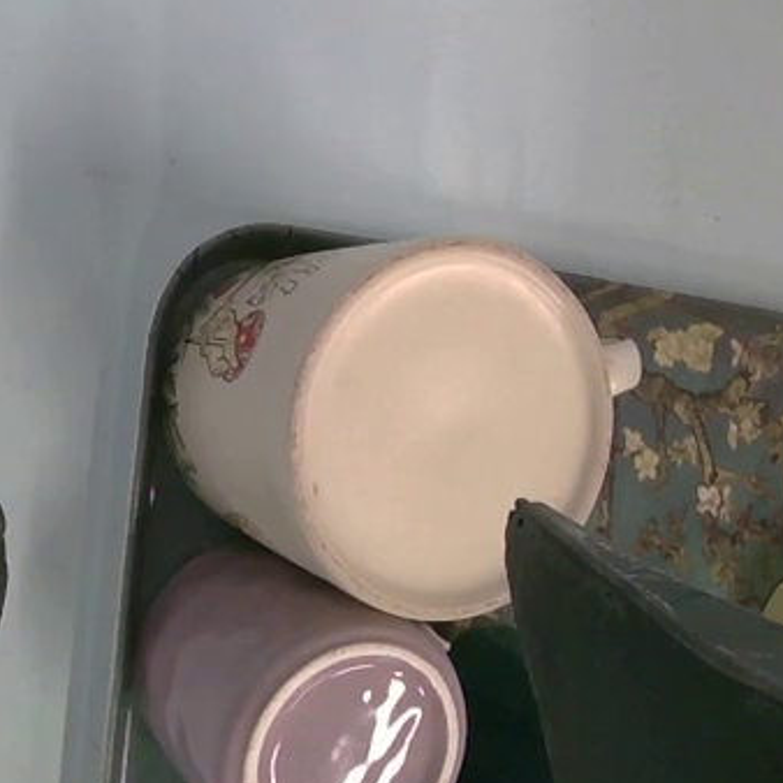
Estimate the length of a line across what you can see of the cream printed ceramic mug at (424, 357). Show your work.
Real size ≈ 9.7 cm
Edge pixels: (303, 567), (491, 241)
Size in the image = sqrt((491 - 303)^2 + (567 - 241)^2) = 376 px
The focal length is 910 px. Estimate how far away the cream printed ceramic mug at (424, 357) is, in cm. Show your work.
Depth = focal length * real size / size in the image = 910 * 9.7 / 376 = 23.5 cm
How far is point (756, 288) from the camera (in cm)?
43.7
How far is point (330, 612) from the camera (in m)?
0.265
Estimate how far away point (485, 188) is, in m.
0.367
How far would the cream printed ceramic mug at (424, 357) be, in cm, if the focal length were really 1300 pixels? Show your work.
Depth = focal length * real size / size in the image = 1300 * 9.7 / 376 = 33.5 cm
